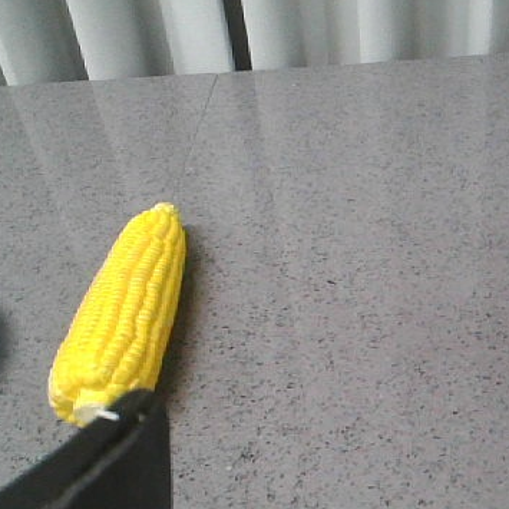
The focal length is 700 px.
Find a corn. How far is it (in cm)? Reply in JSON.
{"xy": [124, 311], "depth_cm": 36.3}
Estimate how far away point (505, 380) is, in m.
0.370
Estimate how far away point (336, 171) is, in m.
0.557
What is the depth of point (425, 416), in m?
0.354
